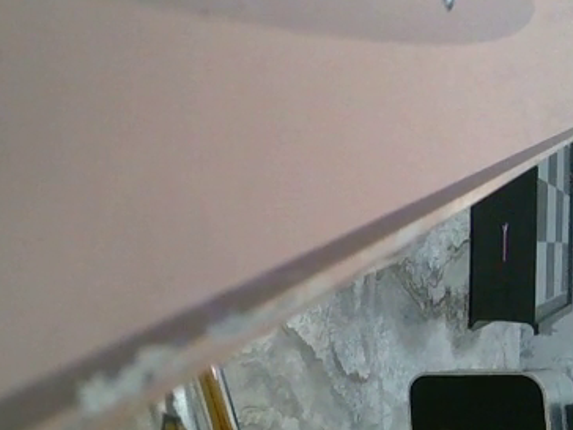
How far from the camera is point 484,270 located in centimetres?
41.6

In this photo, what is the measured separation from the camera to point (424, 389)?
0.164 m

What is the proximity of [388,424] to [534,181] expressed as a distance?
18.7cm

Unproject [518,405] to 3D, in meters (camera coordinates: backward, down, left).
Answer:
(-0.151, 0.047, -0.056)

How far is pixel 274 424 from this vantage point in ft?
0.674

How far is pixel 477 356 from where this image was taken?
45.0cm

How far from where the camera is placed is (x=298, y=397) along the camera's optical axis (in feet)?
0.720

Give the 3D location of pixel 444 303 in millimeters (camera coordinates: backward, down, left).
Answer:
(-379, 54, -95)

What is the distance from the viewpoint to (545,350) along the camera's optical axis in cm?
138.9

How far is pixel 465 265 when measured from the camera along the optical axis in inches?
16.39

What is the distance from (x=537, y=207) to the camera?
0.399 m

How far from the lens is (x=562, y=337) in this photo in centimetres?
137.8

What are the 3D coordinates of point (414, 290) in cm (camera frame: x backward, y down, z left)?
(-33.3, 4.1, -6.8)
